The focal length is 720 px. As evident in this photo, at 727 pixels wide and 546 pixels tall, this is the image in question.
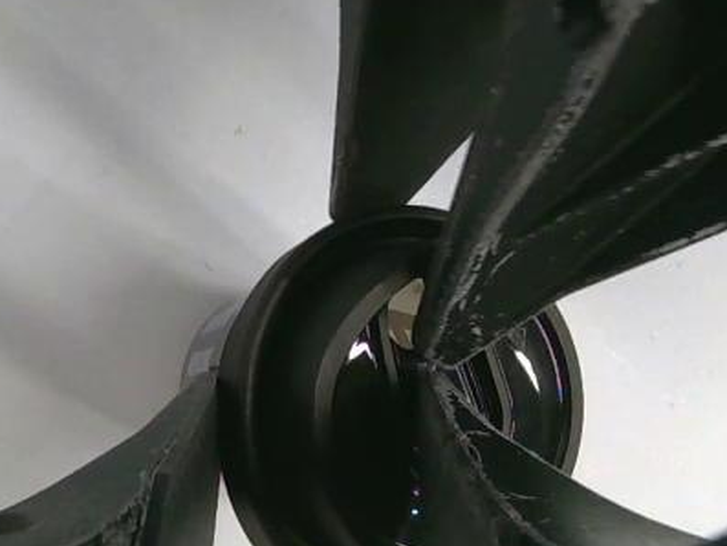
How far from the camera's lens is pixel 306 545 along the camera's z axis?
0.141 m

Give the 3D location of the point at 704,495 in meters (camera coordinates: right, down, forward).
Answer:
(0.158, 0.104, 0.334)

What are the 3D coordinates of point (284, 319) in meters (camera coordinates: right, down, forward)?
(-0.016, 0.010, 0.147)

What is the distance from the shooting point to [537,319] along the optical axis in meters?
0.172

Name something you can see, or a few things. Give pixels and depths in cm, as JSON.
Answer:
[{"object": "lid", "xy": [288, 413], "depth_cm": 13.9}]

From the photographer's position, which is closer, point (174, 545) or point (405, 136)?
point (174, 545)

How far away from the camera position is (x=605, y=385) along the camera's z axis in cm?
31.4

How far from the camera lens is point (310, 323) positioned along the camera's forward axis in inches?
5.67

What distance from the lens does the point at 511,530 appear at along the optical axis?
72 mm

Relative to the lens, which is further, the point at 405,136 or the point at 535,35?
the point at 405,136

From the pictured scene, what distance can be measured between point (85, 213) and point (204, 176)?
0.138 feet

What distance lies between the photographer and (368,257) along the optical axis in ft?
0.509

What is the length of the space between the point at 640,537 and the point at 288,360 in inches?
3.37

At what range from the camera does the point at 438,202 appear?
0.287 metres

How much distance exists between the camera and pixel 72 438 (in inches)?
8.54

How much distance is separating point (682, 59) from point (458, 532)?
72mm

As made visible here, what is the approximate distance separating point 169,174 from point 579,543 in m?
0.204
